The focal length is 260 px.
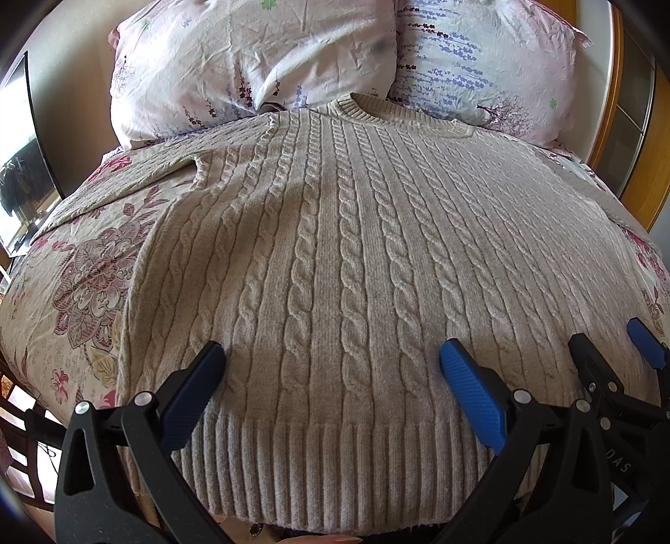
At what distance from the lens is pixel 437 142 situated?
268 millimetres

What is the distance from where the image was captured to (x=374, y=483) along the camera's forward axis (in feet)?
0.221

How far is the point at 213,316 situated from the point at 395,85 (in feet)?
1.403

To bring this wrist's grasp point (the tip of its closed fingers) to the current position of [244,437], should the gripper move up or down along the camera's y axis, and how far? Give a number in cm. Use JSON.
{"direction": "down", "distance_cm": 2.8}

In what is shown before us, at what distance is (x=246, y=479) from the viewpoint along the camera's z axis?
6.8 centimetres

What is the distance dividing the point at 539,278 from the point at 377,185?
0.444ft

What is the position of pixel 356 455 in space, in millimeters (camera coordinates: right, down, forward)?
(8, 66, 76)

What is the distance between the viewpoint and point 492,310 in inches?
4.45

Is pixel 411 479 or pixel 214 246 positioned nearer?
pixel 411 479

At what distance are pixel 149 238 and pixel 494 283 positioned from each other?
0.197m

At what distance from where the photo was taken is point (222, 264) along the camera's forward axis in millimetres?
133

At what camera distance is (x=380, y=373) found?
96 millimetres

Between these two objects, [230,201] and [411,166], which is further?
[411,166]

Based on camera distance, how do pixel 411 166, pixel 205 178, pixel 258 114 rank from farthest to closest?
1. pixel 258 114
2. pixel 411 166
3. pixel 205 178

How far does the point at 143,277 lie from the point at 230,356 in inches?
2.58

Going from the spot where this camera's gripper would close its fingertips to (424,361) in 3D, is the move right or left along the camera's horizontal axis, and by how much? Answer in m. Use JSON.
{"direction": "right", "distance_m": 0.039}

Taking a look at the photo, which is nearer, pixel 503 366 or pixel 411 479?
pixel 411 479

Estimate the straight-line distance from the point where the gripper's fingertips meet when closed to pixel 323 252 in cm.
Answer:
4.7

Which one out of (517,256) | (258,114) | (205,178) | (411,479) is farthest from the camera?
(258,114)

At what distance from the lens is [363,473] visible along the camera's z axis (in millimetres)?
70

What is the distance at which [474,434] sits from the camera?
0.075m

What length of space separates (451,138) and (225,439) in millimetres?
384

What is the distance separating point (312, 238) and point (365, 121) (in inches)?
10.09

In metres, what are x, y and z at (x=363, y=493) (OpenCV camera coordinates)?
(0.010, 0.077, 0.064)

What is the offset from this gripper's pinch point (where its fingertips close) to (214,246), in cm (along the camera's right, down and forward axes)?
(-6.6, -5.0, 0.2)

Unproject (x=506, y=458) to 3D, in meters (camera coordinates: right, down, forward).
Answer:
(0.041, 0.044, 0.039)

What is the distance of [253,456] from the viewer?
0.242ft
